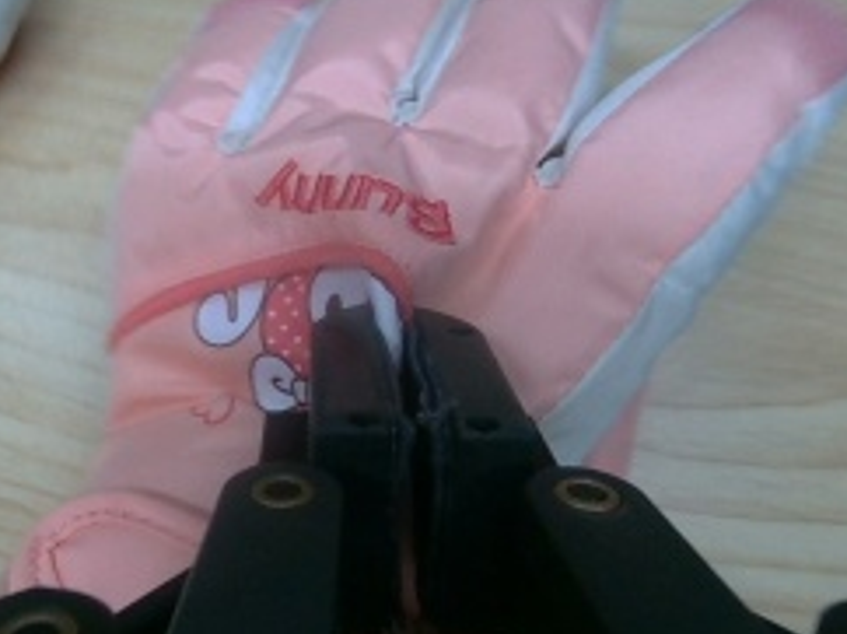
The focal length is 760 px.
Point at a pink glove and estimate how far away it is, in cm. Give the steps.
Pixel: (390, 159)
Edge pixels: (121, 209), (653, 359)
Apparent size = √((653 − 121)² + (359 − 209)²) = 553 px
True size ≈ 10.3 cm
Distance from the camera = focal length × true size / apparent size = 760 × 10.3 / 553 = 14.2 cm
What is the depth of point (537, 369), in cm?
12.3
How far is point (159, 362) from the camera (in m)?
0.133
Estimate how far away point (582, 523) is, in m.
0.067
